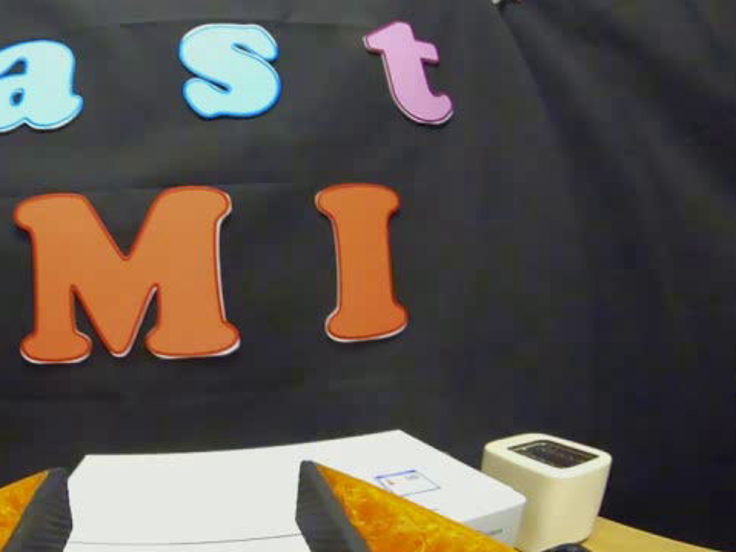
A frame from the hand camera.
depth to the spot at pixel <341, 226> (meters):
0.850
closer to viewer the spot at pixel <103, 203> vs the spot at pixel <406, 257>:
spot at pixel <103, 203>
closest to lens, the spot at pixel <54, 369> or the spot at pixel <541, 140>:
spot at pixel <54, 369>
measured depth of the spot at pixel <535, 159> (meters):
1.077
the spot at pixel <535, 159> to the spot at pixel <103, 203> straight line (meters):
0.924
depth at the spot at pixel <427, 197> (meters):
0.940
the spot at pixel <406, 257> to the spot at pixel <427, 197> straight line (meters):
0.144
the spot at pixel <54, 369> ↔ the spot at pixel <541, 140> distance (meters):
1.144
